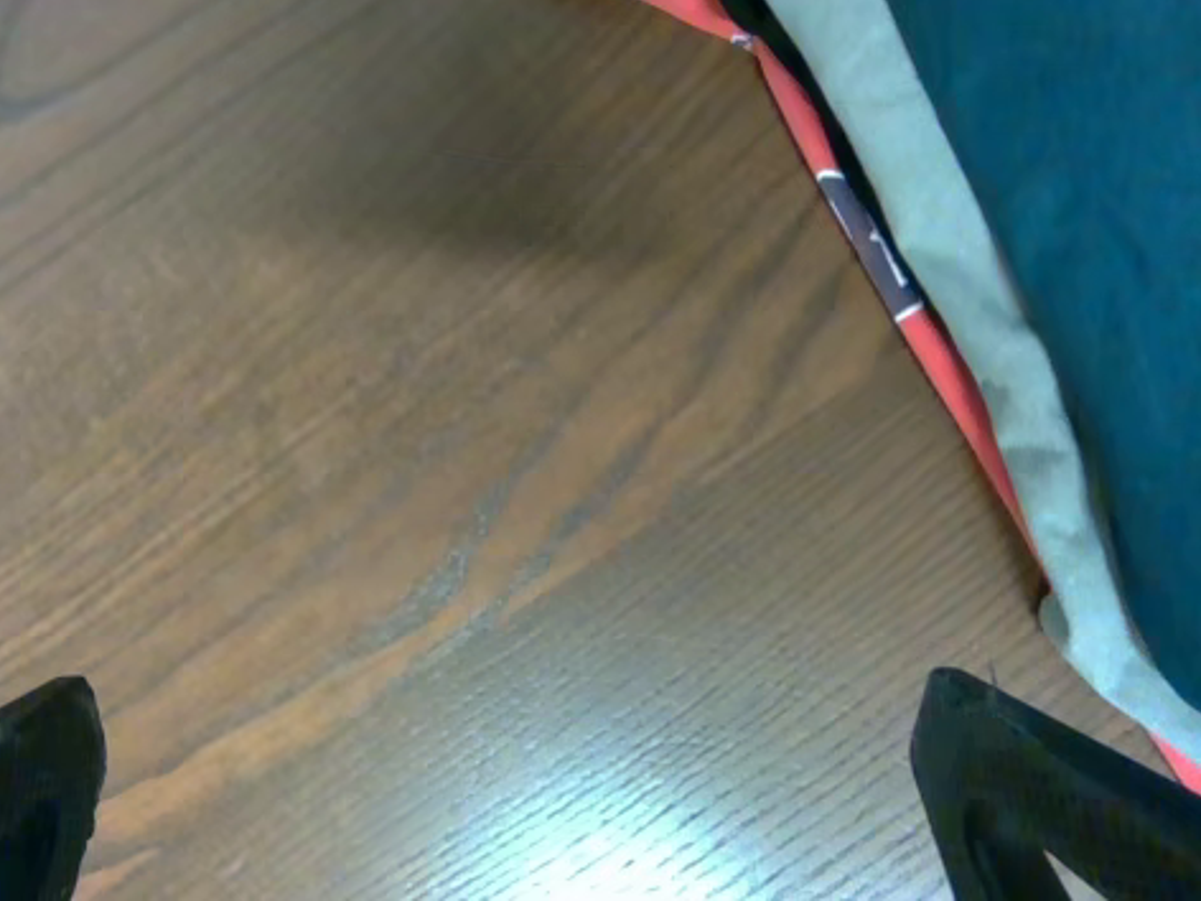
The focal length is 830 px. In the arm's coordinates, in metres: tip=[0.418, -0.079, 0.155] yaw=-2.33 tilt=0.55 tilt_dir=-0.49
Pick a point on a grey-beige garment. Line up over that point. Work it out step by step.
Grey-beige garment: pixel (874, 72)
Spot straight below the gripper: (588, 602)
Error right in the picture ≈ 0.076 m
Error up in the picture ≈ 0.138 m
Picture right, in the arm's axes = (cos(yaw), sin(yaw)) = (cos(-2.33), sin(-2.33)) = (-0.688, -0.725)
Picture up, in the arm's axes = (-sin(yaw), cos(yaw)) = (0.725, -0.688)
Move = error right × picture right + error up × picture up = 0.076 × (-0.688, -0.725) + 0.138 × (0.725, -0.688) = (0.048, -0.150) m
Target = tip + move = (0.418, -0.079) + (0.048, -0.150) = (0.466, -0.229) m
Length of the move = √(0.048² + (-0.150)²) = 0.157 m
Lined up before the move (within 0.02 m)? 0.157 ≥ 0.02, so no
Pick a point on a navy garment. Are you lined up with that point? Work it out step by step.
Navy garment: pixel (1128, 95)
Spot straight below the gripper: (588, 602)
Error right in the picture ≈ 0.130 m
Error up in the picture ≈ 0.125 m
Picture right, in the arm's axes = (cos(yaw), sin(yaw)) = (cos(-2.33), sin(-2.33)) = (-0.688, -0.725)
Picture up, in the arm's axes = (-sin(yaw), cos(yaw)) = (0.725, -0.688)
Move = error right × picture right + error up × picture up = 0.130 × (-0.688, -0.725) + 0.125 × (0.725, -0.688) = (0.001, -0.180) m
Target = tip + move = (0.418, -0.079) + (0.001, -0.180) = (0.419, -0.259) m
Length of the move = √(0.001² + (-0.180)²) = 0.180 m
Lined up (within 0.02 m)? 0.180 ≥ 0.02, so no
